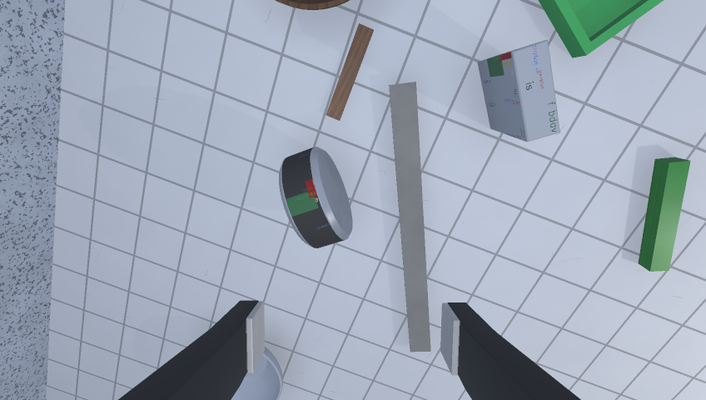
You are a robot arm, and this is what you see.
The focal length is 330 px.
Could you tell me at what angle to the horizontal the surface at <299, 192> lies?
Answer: 25°
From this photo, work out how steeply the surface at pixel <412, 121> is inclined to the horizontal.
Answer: 0°
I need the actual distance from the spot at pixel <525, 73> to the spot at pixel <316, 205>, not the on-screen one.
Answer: 0.165 metres
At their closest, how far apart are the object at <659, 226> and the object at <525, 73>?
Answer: 0.130 metres
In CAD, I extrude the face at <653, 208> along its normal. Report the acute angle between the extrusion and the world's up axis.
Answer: 90°
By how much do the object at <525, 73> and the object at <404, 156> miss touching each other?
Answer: 0.054 metres
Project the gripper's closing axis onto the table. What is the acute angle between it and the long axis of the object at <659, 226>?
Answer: 82°
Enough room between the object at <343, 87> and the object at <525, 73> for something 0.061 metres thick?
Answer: Yes
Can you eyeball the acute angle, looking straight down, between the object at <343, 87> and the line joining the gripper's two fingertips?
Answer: 69°
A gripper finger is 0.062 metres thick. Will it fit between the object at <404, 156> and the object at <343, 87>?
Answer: No
